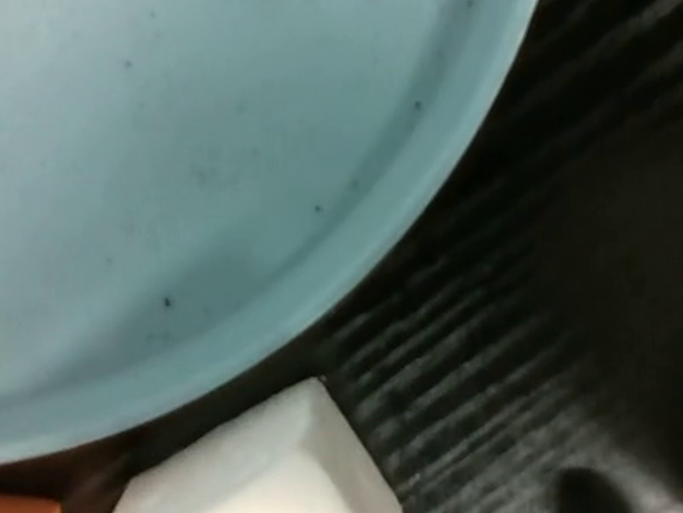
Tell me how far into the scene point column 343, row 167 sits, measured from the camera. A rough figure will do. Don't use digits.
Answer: One hundred fifty millimetres
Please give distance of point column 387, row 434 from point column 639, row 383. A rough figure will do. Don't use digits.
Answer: Thirty-eight millimetres
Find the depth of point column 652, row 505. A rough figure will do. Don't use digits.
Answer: One hundred fifty-nine millimetres
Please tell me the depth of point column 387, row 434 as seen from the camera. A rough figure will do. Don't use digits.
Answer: One hundred fifty-four millimetres
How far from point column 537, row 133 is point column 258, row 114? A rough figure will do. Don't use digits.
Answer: Forty millimetres
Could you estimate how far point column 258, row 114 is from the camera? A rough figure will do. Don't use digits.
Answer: One hundred forty-nine millimetres
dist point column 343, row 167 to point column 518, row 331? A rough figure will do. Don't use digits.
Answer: Thirty-six millimetres
